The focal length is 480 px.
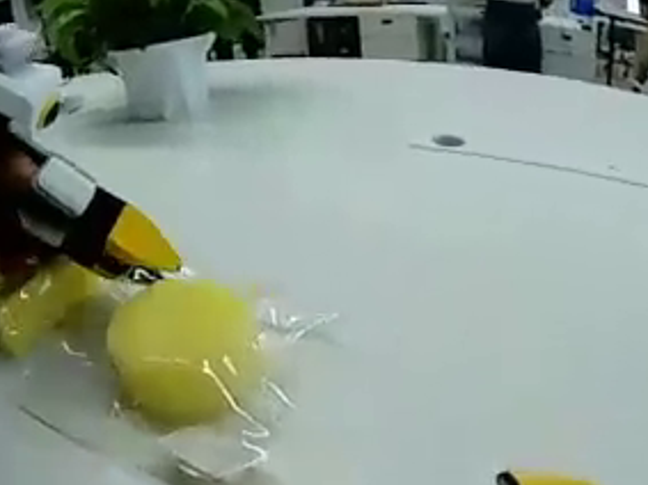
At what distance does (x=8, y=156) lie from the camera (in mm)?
212

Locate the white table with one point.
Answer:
(582,326)

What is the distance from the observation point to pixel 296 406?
0.769ft

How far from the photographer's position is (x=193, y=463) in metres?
0.200

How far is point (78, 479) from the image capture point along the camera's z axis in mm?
187

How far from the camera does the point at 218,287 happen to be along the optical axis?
258mm

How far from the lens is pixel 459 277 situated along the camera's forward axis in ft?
1.091

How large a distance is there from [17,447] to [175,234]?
0.774 ft

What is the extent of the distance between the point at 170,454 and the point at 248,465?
3.9cm

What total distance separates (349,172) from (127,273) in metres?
0.292

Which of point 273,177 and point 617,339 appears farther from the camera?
point 273,177

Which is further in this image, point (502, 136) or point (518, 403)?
point (502, 136)

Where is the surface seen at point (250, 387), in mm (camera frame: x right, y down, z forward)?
(-35, 72, 230)

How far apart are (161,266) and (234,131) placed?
444 mm

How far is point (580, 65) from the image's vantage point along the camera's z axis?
2.644 metres

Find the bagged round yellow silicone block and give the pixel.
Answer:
(179,351)

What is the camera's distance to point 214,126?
0.709 m

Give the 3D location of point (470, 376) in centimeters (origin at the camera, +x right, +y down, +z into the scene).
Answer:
(8.2, 7.1, 25.0)

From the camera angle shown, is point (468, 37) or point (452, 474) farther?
point (468, 37)
